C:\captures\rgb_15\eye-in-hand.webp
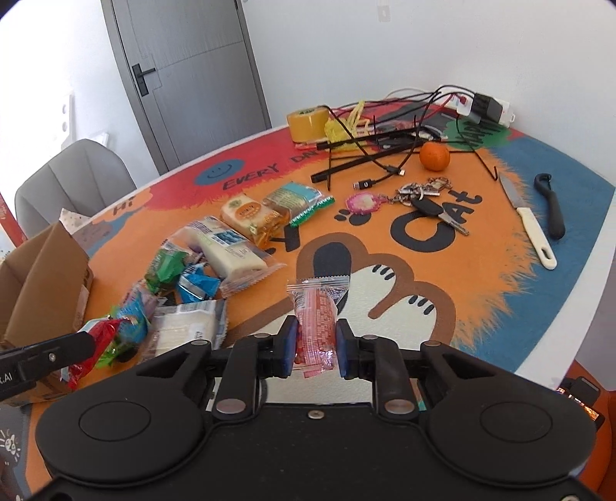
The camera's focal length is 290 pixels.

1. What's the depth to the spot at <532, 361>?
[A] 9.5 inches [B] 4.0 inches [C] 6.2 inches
[C]
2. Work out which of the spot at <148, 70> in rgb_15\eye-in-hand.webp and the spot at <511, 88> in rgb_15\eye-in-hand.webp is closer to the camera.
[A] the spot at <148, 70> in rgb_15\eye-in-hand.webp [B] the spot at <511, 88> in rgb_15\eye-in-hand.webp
[B]
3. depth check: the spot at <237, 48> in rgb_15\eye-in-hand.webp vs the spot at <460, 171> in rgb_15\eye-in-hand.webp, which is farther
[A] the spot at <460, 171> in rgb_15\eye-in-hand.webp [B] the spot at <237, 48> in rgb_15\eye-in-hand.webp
[B]
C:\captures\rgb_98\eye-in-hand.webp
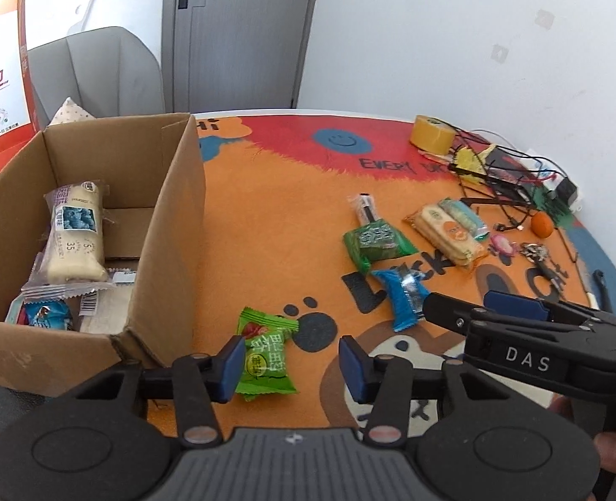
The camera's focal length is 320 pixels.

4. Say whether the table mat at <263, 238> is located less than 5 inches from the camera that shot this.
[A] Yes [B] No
[B]
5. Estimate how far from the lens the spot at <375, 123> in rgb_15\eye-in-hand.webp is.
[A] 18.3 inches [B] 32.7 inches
[A]
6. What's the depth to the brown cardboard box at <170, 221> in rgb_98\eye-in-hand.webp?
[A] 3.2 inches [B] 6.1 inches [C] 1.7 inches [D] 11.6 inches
[B]
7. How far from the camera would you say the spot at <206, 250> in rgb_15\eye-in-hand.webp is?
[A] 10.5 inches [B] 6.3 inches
[A]
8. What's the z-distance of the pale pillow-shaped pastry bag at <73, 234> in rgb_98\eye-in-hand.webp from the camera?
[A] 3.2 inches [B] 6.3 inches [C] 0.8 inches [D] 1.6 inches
[B]
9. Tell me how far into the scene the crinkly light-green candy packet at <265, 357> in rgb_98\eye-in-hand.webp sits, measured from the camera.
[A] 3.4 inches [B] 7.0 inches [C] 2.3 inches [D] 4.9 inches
[B]
